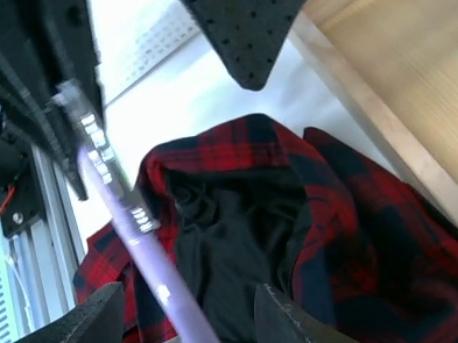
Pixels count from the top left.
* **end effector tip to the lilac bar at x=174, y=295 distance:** 0.03 m
